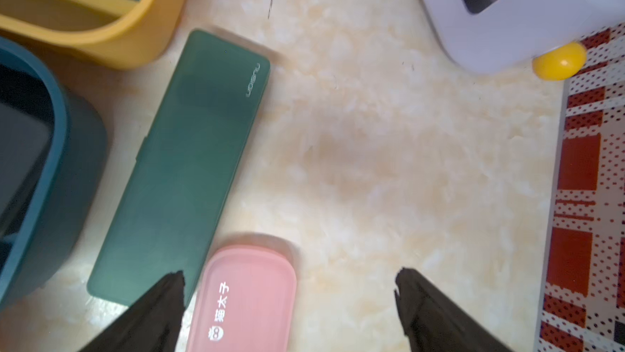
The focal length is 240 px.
Before approaching the yellow tub at 112,30, the arm must first move 108mm left and 87mm up.
To line the gripper up with the dark green case at 159,236, it needs to move 95mm left.
Measured left/right from the fingertips, the pale pink translucent case at 247,289 sits 35mm left.
The approach-axis offset between the TCP and the pale pink translucent case at 247,289 is 66mm.
Depth-wise, along the approach, the yellow tub at 112,30 lies in front of the fingers by 97mm.
